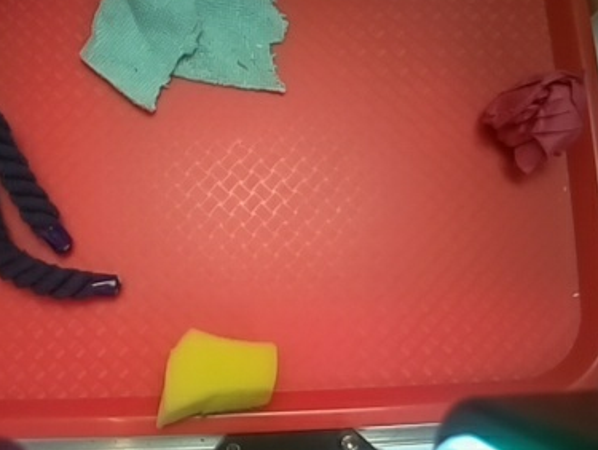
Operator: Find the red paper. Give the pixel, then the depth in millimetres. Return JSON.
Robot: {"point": [535, 120], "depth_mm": 284}
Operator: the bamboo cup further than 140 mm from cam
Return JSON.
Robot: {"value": null}
